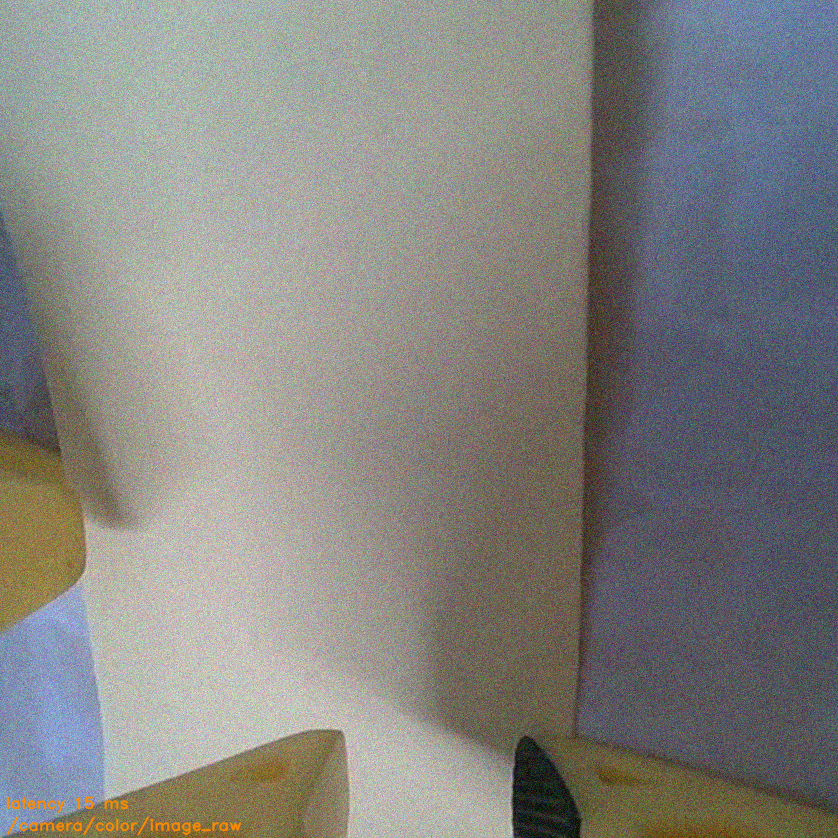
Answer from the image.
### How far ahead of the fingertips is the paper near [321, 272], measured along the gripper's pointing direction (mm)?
28

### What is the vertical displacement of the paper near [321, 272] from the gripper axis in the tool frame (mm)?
up 51

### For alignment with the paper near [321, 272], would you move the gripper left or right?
left

